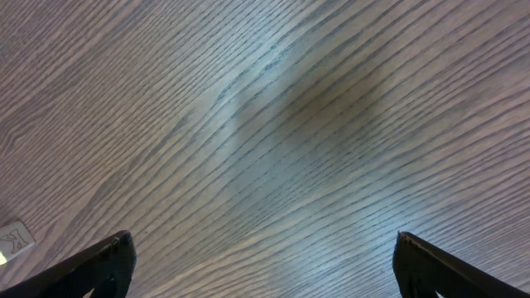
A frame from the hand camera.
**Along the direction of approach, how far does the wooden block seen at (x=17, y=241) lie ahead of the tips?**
13cm.

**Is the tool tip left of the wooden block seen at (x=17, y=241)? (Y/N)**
N.

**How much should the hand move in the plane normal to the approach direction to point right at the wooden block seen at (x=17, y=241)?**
Left by 25cm / down by 13cm.

